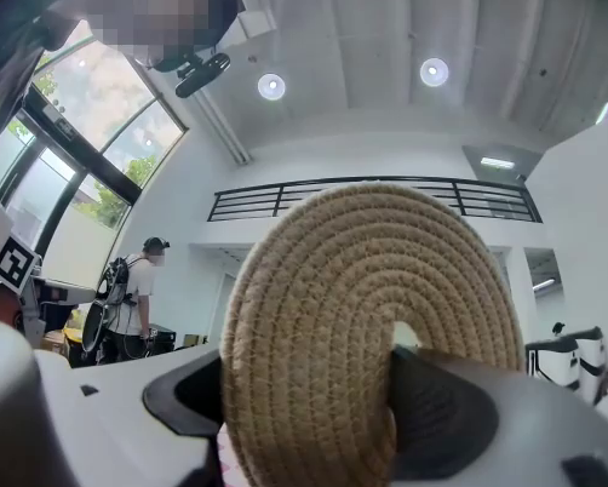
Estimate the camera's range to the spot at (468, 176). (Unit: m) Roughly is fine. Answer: 2.6 m
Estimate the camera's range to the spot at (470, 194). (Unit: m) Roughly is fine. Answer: 2.4 m
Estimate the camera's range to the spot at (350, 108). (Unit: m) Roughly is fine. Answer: 4.1 m
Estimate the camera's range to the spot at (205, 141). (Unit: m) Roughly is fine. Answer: 3.6 m
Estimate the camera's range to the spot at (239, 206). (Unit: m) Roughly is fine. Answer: 3.6 m
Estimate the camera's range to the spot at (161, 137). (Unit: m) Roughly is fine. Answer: 2.8 m
